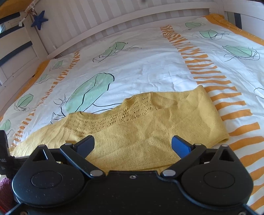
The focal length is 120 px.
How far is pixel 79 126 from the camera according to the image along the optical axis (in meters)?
0.316

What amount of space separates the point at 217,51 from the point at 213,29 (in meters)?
0.365

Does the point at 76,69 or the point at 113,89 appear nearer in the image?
the point at 113,89

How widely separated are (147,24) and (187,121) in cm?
101.5

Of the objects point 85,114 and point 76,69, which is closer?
point 85,114

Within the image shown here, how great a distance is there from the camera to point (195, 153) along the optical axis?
7.4 centimetres

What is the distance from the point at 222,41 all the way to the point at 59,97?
2.826 feet

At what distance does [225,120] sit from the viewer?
17.4 cm

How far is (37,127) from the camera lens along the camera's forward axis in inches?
16.66

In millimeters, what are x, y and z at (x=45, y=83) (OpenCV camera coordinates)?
(-676, -188, 757)

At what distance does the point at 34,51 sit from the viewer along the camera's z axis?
3.142 ft

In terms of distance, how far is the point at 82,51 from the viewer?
1.005m

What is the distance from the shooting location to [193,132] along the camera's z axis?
186mm

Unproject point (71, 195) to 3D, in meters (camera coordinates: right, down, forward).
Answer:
(-0.026, 0.037, 0.037)

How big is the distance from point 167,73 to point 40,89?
34.70 inches

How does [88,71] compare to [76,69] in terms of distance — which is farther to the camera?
[76,69]

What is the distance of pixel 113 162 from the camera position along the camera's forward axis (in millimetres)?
197

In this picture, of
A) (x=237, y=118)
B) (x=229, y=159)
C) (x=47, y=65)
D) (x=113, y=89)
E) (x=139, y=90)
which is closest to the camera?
(x=229, y=159)

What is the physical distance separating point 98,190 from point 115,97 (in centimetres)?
32.1

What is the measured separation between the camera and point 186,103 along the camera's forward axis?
239mm

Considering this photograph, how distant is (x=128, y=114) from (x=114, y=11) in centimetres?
106.6

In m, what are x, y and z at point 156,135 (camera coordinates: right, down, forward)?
(0.040, 0.047, 0.210)

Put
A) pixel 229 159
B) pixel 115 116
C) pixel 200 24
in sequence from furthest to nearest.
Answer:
pixel 200 24, pixel 115 116, pixel 229 159
